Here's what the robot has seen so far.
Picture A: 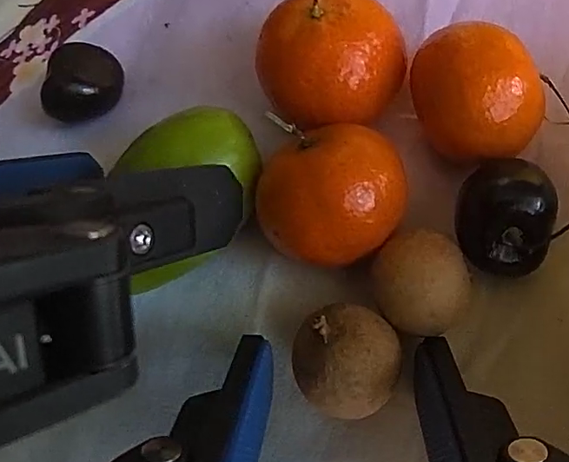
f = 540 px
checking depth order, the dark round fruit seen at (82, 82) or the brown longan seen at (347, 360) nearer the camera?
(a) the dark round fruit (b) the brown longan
b
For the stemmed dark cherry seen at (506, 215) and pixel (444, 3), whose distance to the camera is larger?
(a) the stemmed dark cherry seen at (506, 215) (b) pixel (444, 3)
b
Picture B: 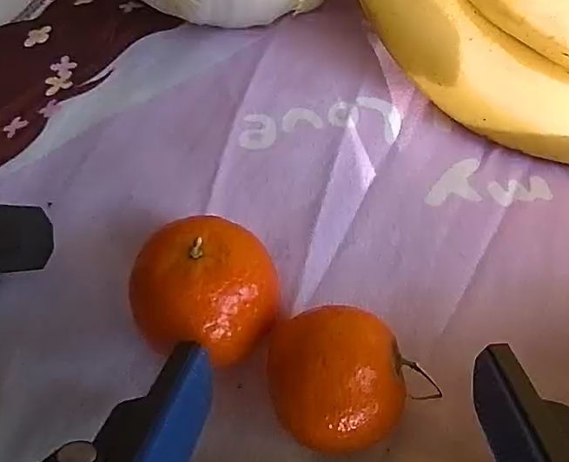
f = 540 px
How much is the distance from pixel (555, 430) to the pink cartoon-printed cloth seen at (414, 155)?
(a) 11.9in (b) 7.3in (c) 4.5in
c
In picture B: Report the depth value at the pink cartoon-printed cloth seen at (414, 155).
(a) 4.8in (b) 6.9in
b
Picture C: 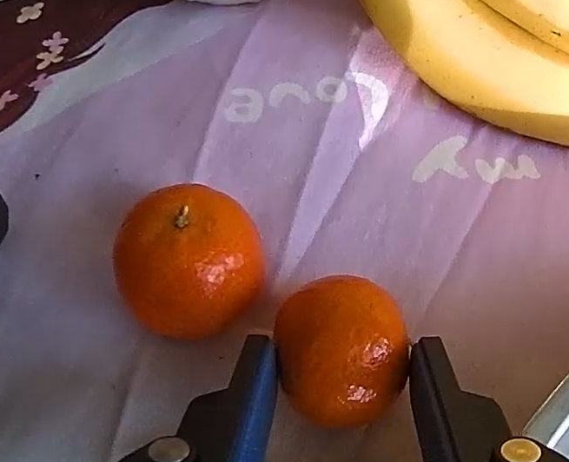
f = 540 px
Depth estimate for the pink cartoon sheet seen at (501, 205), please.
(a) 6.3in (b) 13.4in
a
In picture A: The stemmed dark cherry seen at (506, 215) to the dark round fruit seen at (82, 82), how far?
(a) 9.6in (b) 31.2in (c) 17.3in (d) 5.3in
d
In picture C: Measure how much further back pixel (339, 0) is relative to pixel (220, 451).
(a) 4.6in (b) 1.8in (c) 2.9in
a
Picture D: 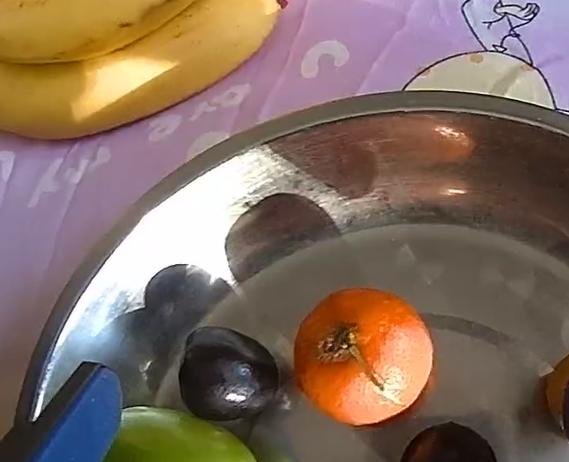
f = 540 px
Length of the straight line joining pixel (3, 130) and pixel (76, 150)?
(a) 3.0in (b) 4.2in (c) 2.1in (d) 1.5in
c
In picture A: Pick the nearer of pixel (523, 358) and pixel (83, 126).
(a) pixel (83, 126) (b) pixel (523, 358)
b
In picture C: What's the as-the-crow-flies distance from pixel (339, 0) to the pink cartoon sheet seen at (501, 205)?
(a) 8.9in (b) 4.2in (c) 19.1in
b
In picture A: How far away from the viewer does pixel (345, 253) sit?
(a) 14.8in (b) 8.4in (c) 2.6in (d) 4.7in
d
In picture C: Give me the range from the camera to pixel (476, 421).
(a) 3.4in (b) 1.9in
a
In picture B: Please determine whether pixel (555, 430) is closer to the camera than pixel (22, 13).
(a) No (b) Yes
b
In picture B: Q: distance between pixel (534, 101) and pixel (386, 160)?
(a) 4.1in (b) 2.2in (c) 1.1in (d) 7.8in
b
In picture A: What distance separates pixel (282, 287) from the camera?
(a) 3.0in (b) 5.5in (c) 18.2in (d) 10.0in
b
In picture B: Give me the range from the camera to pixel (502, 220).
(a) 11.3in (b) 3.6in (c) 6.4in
c
